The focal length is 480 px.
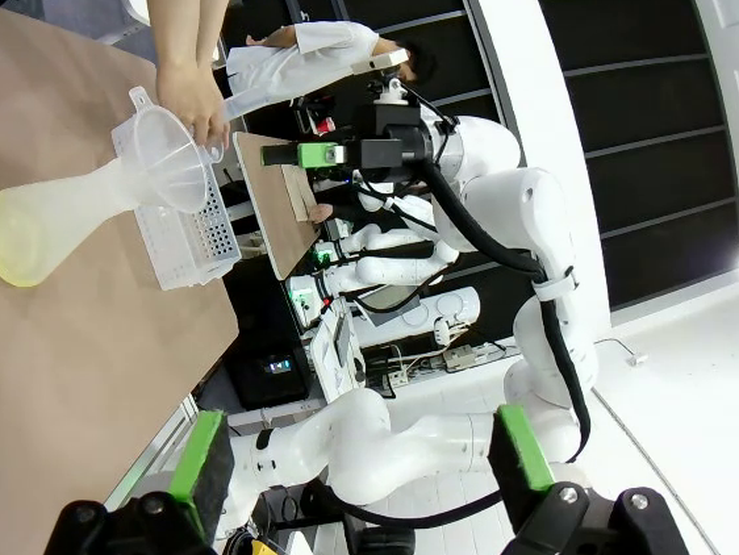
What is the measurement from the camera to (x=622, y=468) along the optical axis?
2.873m

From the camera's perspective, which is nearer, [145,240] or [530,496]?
[530,496]

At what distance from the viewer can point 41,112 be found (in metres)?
0.468

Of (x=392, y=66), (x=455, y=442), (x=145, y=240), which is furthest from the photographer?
(x=455, y=442)

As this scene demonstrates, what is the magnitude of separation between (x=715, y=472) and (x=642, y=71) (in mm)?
4014

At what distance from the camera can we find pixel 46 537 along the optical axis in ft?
1.042

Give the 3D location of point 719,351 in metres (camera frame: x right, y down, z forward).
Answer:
(3.306, 0.681, 3.591)

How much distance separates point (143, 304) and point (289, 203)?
165.9 cm

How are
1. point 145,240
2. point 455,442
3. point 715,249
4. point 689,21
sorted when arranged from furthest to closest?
point 715,249 > point 689,21 > point 455,442 > point 145,240

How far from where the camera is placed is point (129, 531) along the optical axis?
0.094 metres

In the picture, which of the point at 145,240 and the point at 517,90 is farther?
the point at 517,90

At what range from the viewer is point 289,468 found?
78.7 centimetres

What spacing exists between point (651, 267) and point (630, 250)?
0.364 m

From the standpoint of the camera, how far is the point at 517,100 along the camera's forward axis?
4333 mm

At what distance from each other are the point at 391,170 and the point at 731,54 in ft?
17.963

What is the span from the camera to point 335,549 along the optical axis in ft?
9.059

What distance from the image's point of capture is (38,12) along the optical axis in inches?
40.56

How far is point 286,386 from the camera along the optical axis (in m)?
2.742

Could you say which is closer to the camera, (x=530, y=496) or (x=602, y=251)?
(x=530, y=496)

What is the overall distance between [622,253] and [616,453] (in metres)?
2.502

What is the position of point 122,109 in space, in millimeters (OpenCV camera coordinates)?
(-409, -281, 685)

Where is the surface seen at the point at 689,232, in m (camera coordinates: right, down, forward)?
(3.705, -0.541, 4.629)

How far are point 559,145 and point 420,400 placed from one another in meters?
2.894
